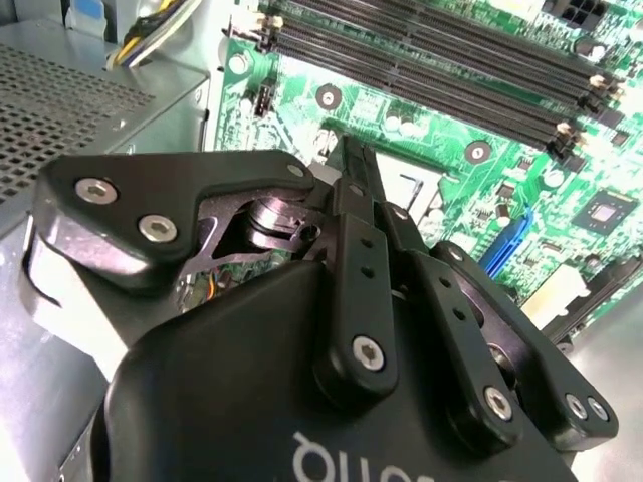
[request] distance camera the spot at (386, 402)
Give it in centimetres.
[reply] approx. 7.2 cm
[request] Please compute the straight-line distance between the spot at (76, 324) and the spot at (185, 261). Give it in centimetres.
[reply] approx. 2.5 cm
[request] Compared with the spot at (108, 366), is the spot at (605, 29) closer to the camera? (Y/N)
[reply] N
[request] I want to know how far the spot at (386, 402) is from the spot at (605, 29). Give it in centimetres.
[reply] approx. 16.6 cm
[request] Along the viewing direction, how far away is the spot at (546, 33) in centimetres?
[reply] approx. 15.4 cm
